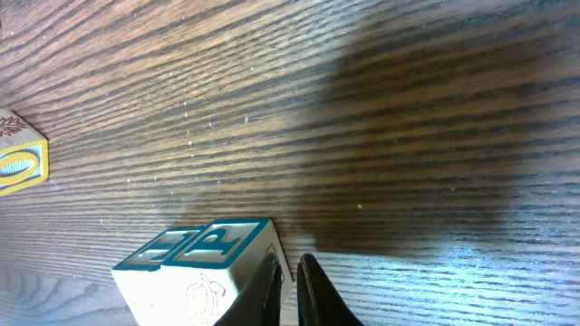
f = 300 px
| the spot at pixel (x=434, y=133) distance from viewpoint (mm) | 75 |
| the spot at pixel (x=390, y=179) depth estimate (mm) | 84 |
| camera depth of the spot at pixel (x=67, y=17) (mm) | 116 |
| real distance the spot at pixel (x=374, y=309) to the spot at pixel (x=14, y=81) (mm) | 198 |
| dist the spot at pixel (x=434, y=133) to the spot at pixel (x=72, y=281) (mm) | 246 |
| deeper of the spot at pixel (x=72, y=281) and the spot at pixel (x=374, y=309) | spot at pixel (x=72, y=281) |
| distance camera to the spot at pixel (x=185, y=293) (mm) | 96 |
